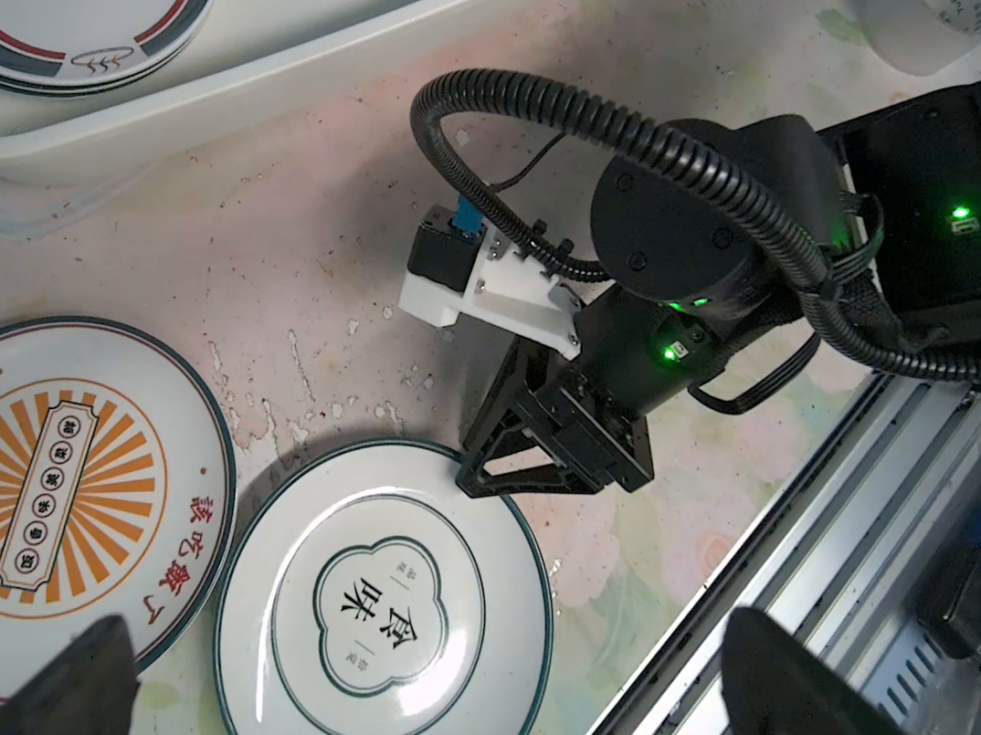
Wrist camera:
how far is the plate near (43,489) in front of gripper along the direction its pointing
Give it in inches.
The plate near (43,489) is 7.3 inches ahead.
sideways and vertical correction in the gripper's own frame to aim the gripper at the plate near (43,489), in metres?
Move the gripper 0.196 metres left and 0.146 metres down.
